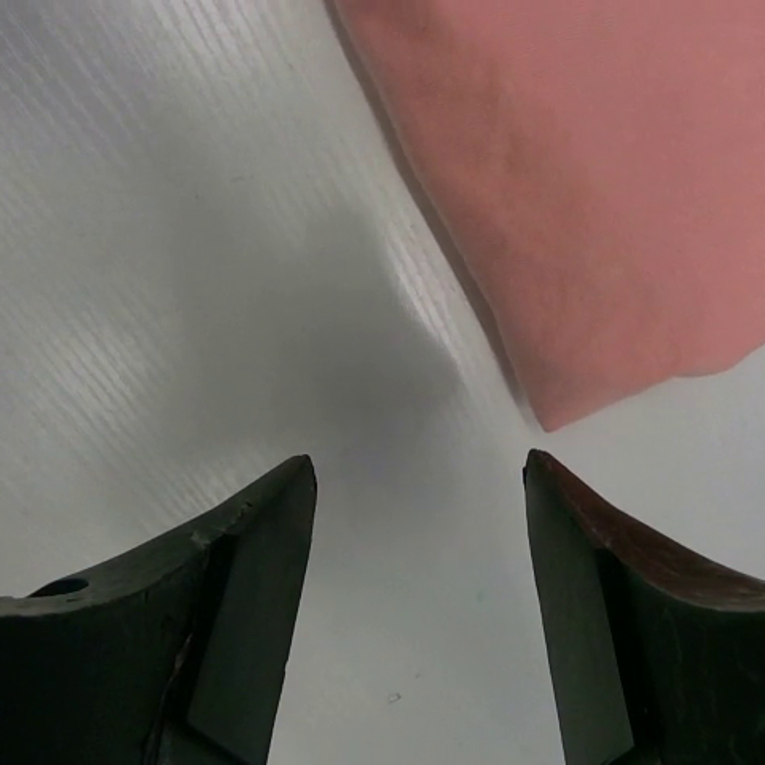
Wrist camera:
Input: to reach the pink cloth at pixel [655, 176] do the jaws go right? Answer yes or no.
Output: yes
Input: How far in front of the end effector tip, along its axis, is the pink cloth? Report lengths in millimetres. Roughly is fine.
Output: about 63 millimetres
